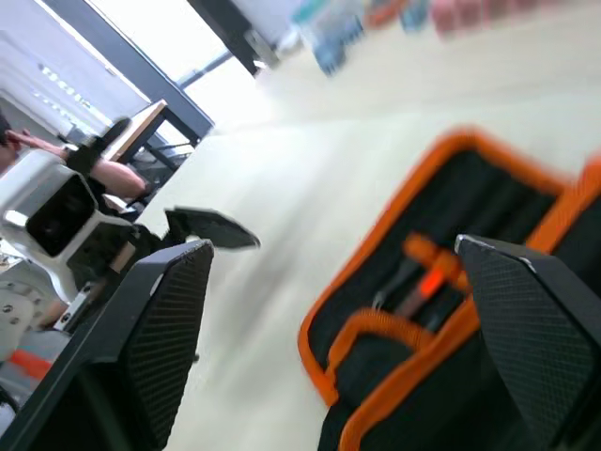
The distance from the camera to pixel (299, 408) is 205 millimetres.
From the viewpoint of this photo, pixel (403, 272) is 207 millimetres away.
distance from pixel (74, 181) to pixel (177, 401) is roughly 167 millimetres
